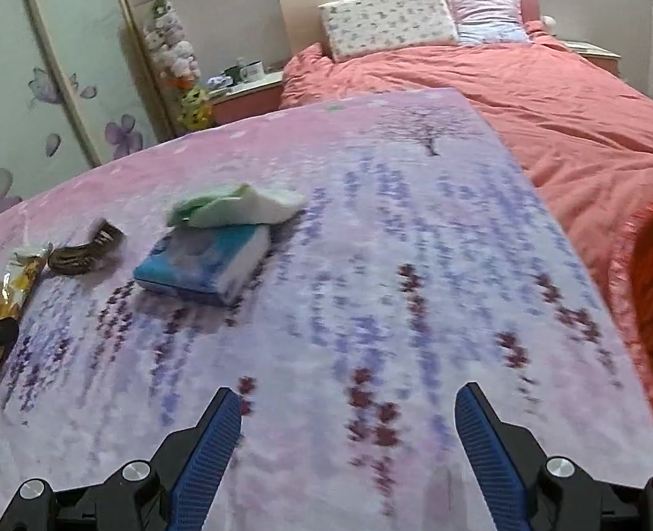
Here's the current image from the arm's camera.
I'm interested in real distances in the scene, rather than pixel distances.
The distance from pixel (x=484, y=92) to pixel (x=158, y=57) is 175.2 cm.
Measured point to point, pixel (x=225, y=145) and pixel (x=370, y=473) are 37.0 cm apart.
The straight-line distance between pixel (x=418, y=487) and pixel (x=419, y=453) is 1.3 cm.
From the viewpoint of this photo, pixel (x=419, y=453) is 12.7 cm away.
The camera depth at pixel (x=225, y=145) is 40.5 cm.
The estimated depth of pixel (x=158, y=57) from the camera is 185.2 cm.
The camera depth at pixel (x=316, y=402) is 15.3 cm.
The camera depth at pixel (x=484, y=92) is 114.8 cm.
